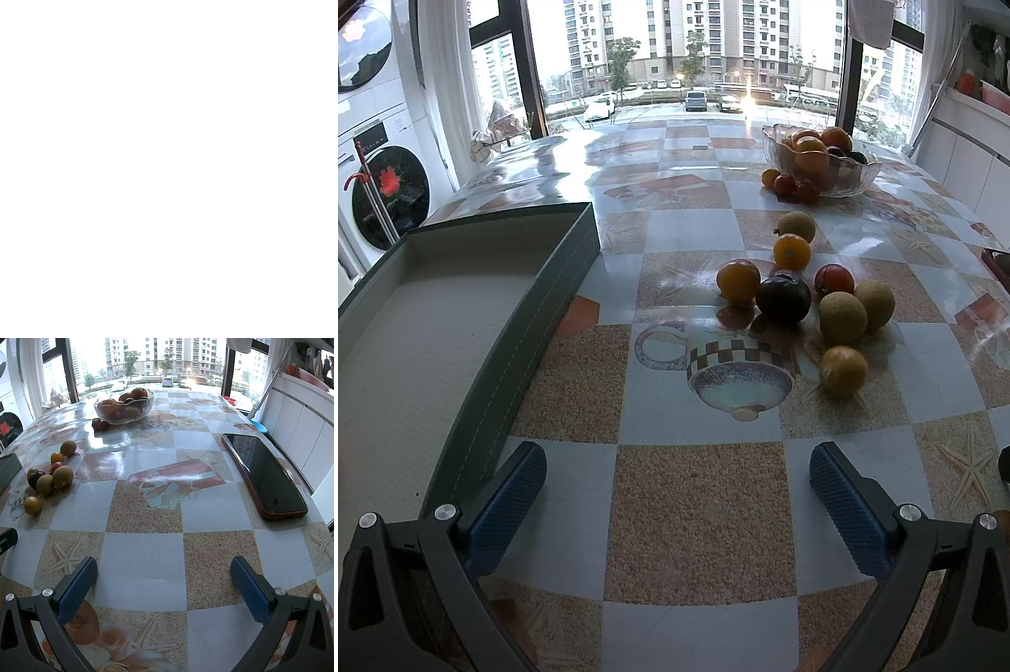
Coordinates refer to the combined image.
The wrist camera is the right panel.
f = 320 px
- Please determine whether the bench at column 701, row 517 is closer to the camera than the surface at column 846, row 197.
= Yep
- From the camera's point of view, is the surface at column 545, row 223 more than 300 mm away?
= Nope
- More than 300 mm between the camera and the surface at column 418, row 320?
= Nope
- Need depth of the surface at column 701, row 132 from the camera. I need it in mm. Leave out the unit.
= 432
